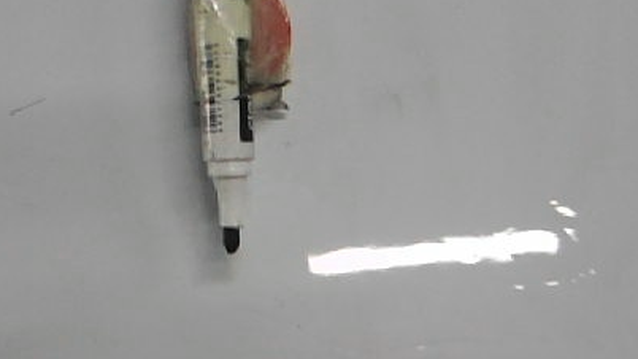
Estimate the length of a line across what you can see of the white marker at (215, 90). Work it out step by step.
True size ≈ 1.4 cm
Opposite edges: (196, 90), (246, 90)
Size in pixels = 246 − 196 = 50 px
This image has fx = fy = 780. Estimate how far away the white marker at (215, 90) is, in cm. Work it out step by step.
Depth = focal length × true size / size in pixels = 780 × 1.4 / 50 = 21.8 cm
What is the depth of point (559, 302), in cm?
24.0
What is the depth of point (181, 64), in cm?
23.3
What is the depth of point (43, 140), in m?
0.234
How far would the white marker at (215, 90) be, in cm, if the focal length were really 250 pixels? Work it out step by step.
Depth = focal length × true size / size in pixels = 250 × 1.4 / 50 = 7.0 cm
